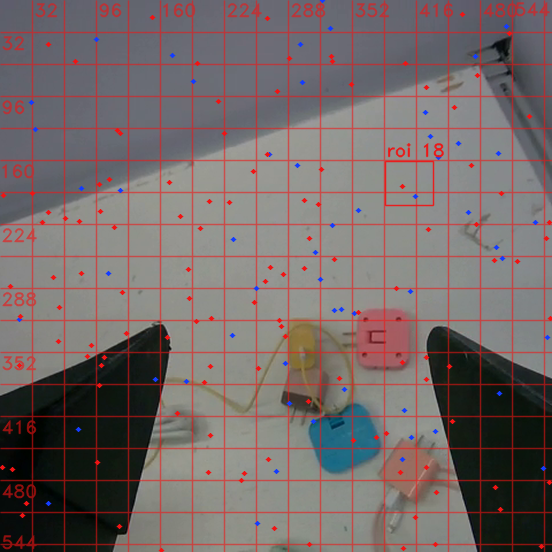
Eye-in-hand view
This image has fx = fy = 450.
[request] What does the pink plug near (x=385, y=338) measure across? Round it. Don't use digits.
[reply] two inches
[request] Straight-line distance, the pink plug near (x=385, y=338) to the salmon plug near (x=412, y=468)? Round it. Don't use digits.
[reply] five inches
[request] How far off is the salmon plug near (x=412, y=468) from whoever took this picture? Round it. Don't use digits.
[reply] sixteen inches
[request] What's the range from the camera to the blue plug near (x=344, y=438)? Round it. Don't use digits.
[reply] eighteen inches
